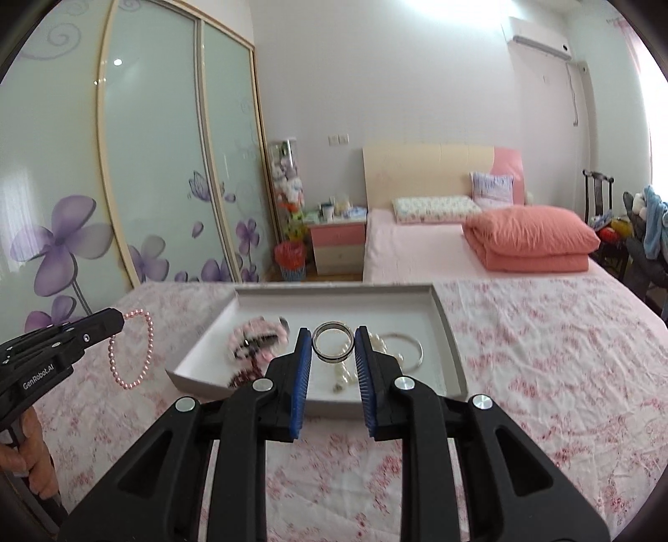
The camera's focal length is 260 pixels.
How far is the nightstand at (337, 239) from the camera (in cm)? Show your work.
True size: about 46.9 cm
Opposite edges: (337, 218), (339, 273)
Size in pixels = sqrt((339 - 337)^2 + (273 - 218)^2) = 55 px
Distance = focal length * true size / size in pixels = 260 * 46.9 / 55 = 221.7 cm
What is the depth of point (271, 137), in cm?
211.9
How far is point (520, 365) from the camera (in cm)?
23.2
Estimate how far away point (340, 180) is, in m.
2.21
